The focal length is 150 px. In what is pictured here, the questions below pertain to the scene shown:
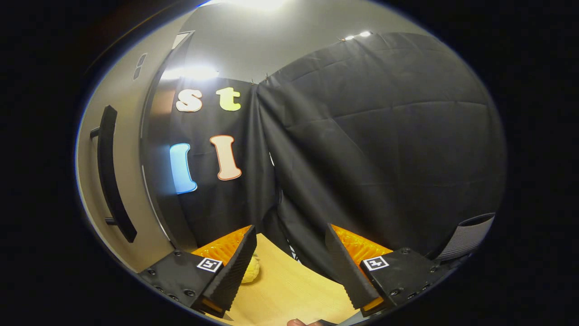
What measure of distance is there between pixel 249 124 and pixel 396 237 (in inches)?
47.68

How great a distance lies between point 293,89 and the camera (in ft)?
2.604

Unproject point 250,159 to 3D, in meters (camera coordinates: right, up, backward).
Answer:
(-0.263, 0.053, -0.948)

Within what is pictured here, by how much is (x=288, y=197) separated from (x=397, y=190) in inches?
25.95

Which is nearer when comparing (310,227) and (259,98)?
(310,227)

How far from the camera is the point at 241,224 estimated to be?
0.845m

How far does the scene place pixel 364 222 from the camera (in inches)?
23.46

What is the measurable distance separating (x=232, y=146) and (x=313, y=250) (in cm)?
94.4

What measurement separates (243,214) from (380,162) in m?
0.858

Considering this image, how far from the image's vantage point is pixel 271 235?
37.80 inches

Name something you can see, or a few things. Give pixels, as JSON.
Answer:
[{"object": "black bar handle", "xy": [108, 172]}, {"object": "wooden tabletop", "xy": [290, 290]}, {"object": "open cabinet door", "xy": [90, 149]}]

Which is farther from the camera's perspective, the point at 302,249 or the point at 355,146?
the point at 302,249

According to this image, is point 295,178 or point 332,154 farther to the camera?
point 295,178

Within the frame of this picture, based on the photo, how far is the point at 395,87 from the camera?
1.285 feet

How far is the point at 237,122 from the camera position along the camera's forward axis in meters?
0.929

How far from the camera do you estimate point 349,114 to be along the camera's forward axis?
1.898 feet

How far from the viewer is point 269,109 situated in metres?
0.954

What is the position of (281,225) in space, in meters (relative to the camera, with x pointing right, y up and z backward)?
(-0.063, -0.492, -0.985)
